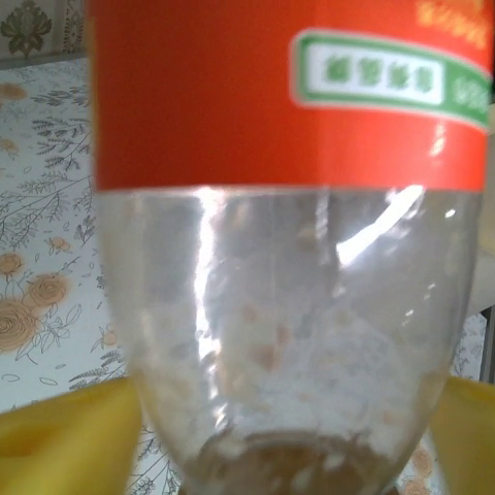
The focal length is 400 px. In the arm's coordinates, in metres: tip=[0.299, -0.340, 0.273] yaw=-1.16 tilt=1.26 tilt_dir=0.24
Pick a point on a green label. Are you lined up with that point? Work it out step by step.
Green label: pixel (342, 71)
Where the gripper would land if lowered straight down: (284, 395)
Offset right in the image ≈ -0.022 m, after correcting for the viewing angle (in raw pixels, the point is right of the landing spot)
Offset up in the image ≈ 0.019 m
Image right, in the arm's axes = (cos(yaw), sin(yaw)) = (cos(-1.16), sin(-1.16)) = (0.399, -0.917)
Image up, in the arm's axes = (-sin(yaw), cos(yaw)) = (0.917, 0.399)
Move = offset right * image right + offset up * image up = -0.022 * (0.399, -0.917) + 0.019 * (0.917, 0.399) = (0.009, 0.028) m
Target = tip + move = (0.299, -0.340) + (0.009, 0.028) = (0.308, -0.312) m
Length of the move = sqrt(0.009^2 + 0.028^2) = 0.029 m
Lined up (within 0.02 m)? 0.029 >= 0.02, so no
